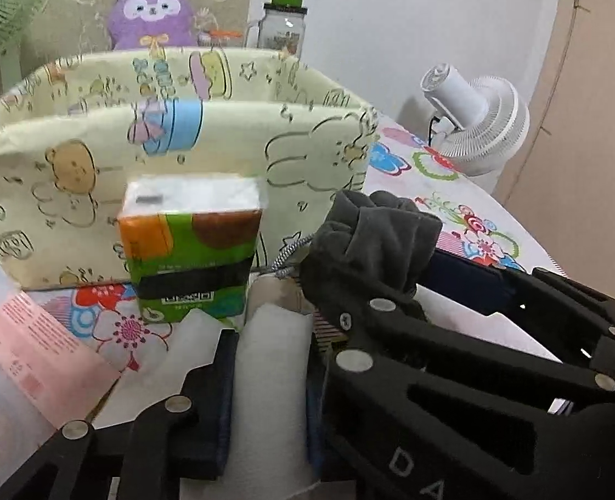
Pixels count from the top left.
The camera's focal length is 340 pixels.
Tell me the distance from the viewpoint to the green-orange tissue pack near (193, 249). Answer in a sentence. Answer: The distance between the camera and the green-orange tissue pack near (193, 249) comes out to 0.120 m.
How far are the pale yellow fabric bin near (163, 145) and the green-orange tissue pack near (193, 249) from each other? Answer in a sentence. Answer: The segment joining the pale yellow fabric bin near (163, 145) and the green-orange tissue pack near (193, 249) has a length of 0.042 m.
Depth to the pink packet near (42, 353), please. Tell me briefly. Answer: The depth of the pink packet near (42, 353) is 0.111 m.
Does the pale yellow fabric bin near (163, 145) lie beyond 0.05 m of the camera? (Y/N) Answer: Y
